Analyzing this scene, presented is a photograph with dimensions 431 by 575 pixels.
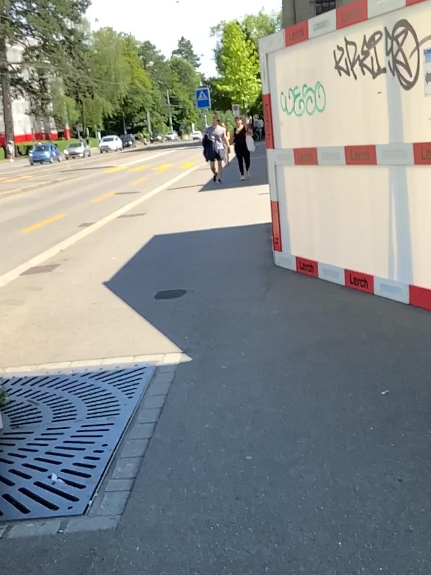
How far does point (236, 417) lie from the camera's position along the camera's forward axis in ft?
12.9

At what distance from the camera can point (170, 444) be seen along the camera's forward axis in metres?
3.69

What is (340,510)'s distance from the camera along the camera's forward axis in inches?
113

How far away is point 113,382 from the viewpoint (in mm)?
4810

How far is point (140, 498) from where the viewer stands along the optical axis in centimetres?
317

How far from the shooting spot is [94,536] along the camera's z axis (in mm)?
2906

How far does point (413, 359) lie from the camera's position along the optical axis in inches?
175

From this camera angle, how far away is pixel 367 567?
8.17 ft
